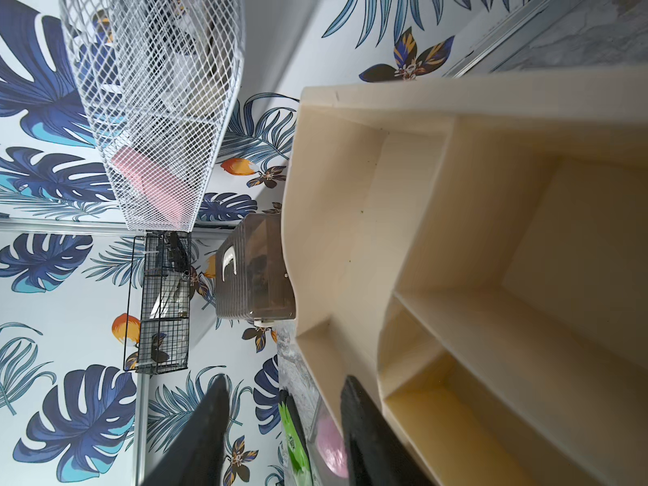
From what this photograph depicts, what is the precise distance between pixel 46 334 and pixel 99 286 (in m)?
0.155

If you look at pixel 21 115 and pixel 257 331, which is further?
pixel 257 331

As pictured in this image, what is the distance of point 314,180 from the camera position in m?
0.167

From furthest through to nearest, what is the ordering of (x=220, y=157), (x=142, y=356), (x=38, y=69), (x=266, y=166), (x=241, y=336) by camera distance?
(x=241, y=336)
(x=142, y=356)
(x=266, y=166)
(x=220, y=157)
(x=38, y=69)

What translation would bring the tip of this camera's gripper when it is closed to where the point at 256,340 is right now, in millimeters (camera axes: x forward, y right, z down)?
(804, -218, 257)

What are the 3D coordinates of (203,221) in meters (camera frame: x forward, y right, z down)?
(0.851, -0.399, -0.066)

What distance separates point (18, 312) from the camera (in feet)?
1.939

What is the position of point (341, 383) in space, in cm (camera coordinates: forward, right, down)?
(18.1, 1.0, 8.4)

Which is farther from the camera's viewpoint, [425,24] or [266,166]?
[266,166]

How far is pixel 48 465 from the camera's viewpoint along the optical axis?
1.839 feet

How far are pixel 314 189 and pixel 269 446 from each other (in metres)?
0.931

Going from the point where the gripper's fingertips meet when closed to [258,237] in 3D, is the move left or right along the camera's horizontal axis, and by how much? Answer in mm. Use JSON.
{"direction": "left", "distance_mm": 106}

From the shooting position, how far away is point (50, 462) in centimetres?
56.3

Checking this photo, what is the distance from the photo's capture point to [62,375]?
1.998ft

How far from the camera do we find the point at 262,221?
1.580ft

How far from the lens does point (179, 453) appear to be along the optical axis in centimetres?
6.0

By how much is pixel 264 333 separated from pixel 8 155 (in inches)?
29.80

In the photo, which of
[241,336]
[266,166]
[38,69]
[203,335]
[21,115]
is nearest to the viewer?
[38,69]

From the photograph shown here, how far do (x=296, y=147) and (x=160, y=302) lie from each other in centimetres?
64.6

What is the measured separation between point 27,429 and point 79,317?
246 millimetres

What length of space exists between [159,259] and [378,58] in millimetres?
728

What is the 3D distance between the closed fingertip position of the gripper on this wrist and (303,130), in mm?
121

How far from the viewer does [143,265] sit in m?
0.741

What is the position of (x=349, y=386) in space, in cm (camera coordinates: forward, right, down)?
(9.0, 0.7, 4.3)

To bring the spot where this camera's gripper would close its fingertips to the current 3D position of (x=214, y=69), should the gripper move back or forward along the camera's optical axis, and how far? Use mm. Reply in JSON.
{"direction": "forward", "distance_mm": 95}

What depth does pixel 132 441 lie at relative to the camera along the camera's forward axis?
652 millimetres

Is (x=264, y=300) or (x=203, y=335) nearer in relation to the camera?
(x=264, y=300)
